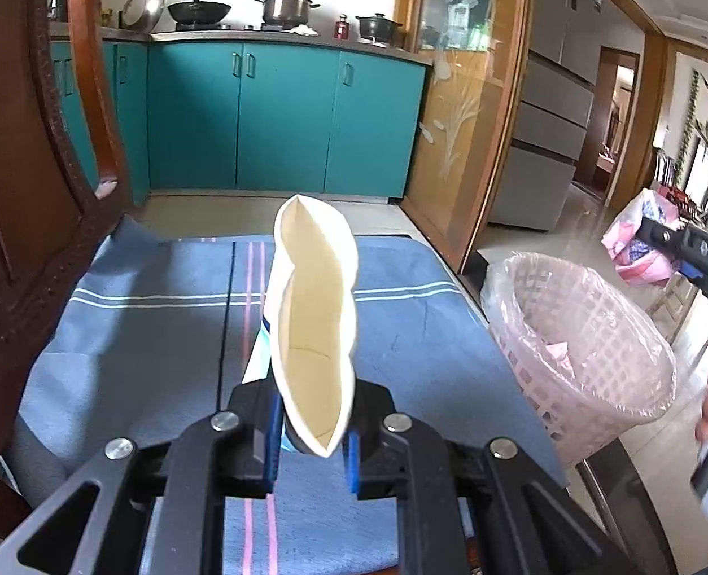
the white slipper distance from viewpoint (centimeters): not in this picture
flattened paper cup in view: yes
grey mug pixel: not in the image
